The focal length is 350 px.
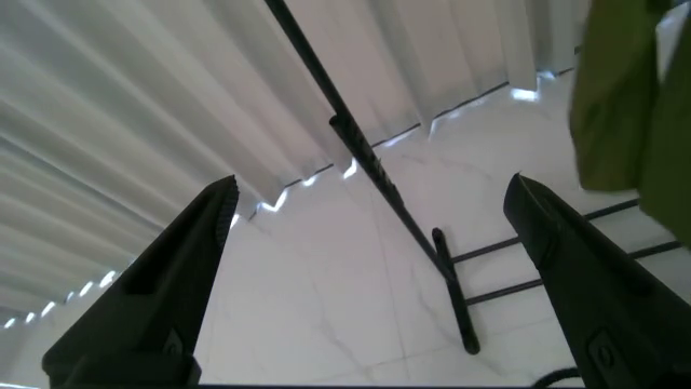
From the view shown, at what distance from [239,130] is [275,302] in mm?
707

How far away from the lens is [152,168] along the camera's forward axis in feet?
4.82

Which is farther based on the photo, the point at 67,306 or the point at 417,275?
the point at 67,306

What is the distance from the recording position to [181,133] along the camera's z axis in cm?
136.0

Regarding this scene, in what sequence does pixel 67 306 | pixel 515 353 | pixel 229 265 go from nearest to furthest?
pixel 515 353 < pixel 229 265 < pixel 67 306

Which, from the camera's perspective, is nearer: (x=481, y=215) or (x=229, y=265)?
(x=481, y=215)

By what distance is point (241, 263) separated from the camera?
158.4 centimetres

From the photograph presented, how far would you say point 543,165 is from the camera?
1.17 meters

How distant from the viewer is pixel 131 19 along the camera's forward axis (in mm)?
1061

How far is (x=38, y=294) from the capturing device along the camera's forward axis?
204.1 centimetres

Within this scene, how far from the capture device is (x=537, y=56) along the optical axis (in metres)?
1.29

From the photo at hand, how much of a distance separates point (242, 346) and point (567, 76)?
1.60 meters

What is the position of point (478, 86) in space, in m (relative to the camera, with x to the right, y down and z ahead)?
(0.556, -0.450, 1.430)

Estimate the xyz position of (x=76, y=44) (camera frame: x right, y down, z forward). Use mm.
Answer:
(-828, -472, 1073)

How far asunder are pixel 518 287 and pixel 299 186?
3.411 feet

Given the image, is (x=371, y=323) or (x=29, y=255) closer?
(x=371, y=323)

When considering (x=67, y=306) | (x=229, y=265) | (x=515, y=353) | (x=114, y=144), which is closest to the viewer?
(x=515, y=353)

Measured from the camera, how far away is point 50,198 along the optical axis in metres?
1.50

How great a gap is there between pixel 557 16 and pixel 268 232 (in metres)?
1.39

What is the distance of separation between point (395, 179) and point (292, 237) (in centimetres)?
50.9

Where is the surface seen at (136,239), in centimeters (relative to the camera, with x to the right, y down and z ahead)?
(-105.2, 21.7, 177.2)

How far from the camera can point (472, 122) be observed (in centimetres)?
141.4

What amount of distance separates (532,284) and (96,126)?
1.57 meters
